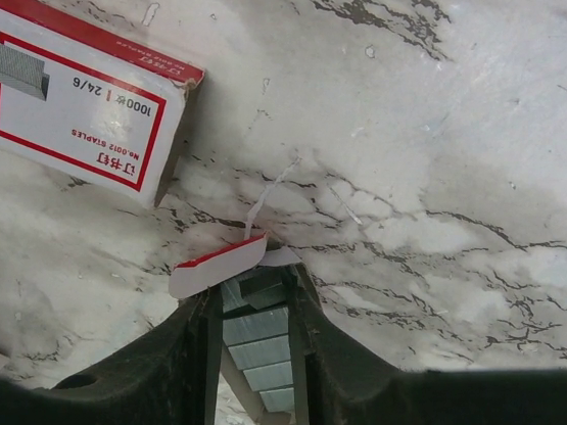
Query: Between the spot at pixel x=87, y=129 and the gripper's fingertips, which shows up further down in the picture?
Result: The gripper's fingertips.
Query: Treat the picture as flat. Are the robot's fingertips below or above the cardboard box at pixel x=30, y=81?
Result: Below.
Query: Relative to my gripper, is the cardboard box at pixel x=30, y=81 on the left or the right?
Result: Left.
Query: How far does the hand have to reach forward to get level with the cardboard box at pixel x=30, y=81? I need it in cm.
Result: ~2.0 centimeters.
